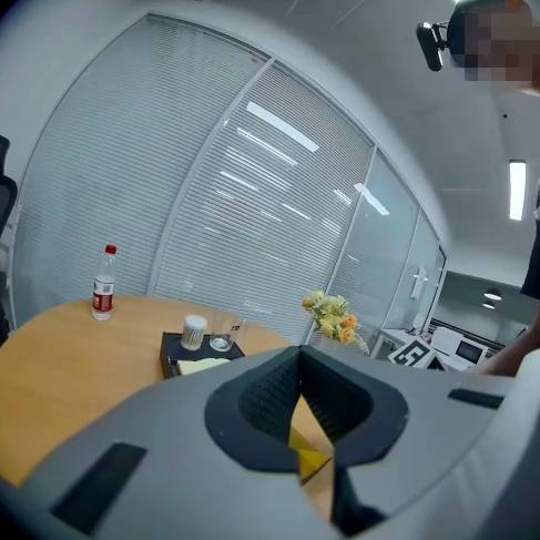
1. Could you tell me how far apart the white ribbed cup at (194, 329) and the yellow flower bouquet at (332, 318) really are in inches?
The distance of the white ribbed cup at (194, 329) from the yellow flower bouquet at (332, 318) is about 13.9 in.
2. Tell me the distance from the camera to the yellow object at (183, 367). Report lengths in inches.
The distance from the camera to the yellow object at (183, 367) is 10.7 in.
